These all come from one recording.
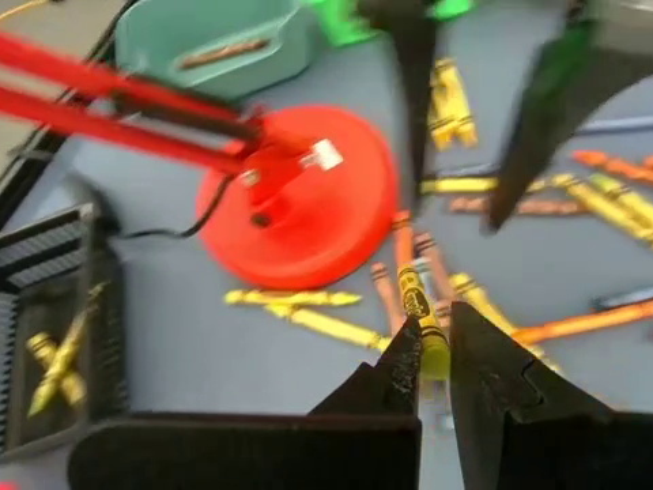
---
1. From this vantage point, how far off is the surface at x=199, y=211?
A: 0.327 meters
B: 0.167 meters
A
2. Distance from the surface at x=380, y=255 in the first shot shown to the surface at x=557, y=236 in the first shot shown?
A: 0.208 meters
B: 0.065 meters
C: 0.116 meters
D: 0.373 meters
C
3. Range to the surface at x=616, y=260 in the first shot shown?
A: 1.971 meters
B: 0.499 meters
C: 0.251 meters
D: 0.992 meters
C
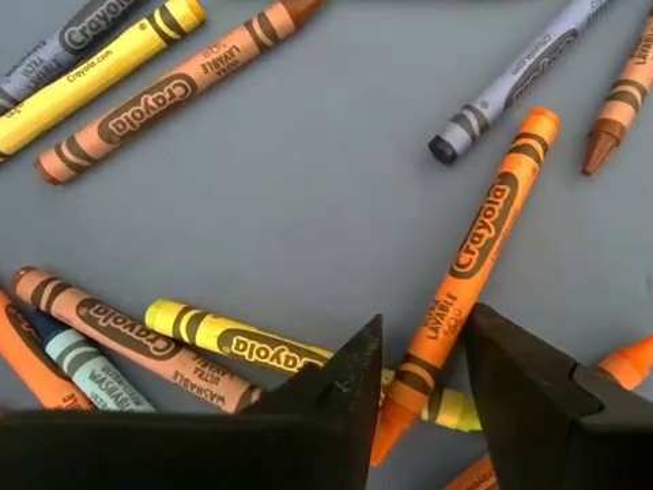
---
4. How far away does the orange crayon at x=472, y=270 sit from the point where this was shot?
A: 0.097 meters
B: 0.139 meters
A
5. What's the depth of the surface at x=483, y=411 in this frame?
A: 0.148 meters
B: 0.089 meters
B
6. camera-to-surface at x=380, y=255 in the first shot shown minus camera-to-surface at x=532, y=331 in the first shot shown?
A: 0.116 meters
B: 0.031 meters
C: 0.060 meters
C
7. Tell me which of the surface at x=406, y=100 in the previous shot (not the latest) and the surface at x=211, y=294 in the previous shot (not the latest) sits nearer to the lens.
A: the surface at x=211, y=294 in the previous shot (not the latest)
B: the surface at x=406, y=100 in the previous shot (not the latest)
B
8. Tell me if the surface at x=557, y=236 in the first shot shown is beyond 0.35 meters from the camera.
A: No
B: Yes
A
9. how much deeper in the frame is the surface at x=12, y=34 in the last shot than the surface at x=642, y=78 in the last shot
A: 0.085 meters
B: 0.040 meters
B
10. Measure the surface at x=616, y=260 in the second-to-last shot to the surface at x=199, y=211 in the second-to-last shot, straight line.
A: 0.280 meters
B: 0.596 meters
A
